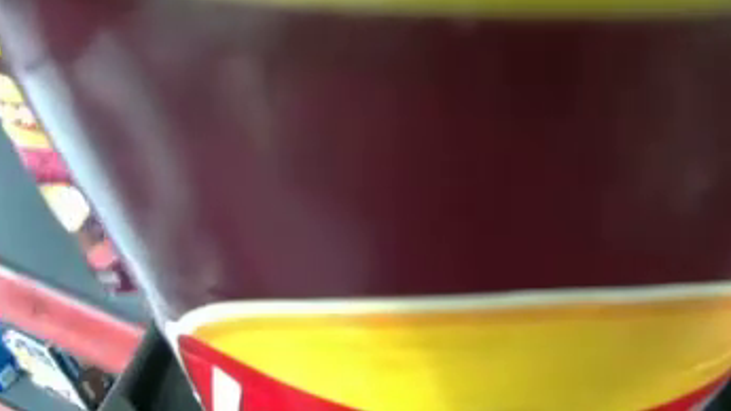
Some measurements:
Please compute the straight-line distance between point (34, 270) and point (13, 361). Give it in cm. Roughly 50.4 cm.
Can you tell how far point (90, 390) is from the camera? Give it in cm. Roughly 84.4 cm.
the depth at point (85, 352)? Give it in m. Roughly 0.488 m.
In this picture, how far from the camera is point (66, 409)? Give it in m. Roughly 0.885 m.
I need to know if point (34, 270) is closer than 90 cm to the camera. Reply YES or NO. YES.
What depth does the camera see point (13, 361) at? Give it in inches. Roughly 36.2 in.
